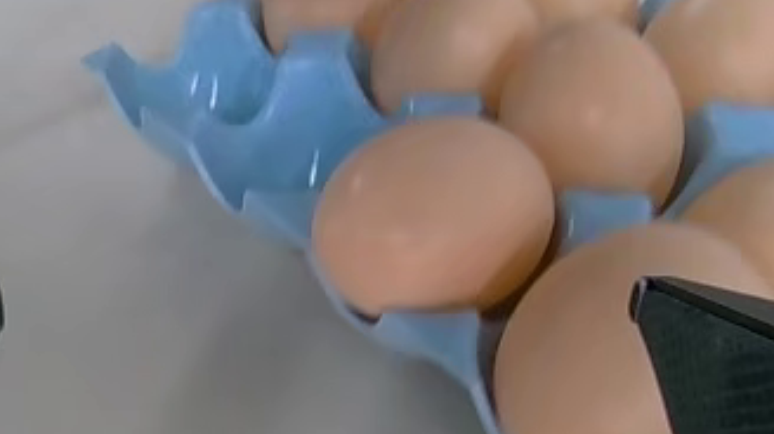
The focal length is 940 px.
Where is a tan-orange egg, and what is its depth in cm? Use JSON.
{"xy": [588, 95], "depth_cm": 20.2}
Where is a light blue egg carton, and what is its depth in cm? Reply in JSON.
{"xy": [258, 121], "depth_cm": 21.5}
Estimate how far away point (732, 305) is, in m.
0.087
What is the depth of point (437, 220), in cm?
18.3
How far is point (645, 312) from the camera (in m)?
0.102
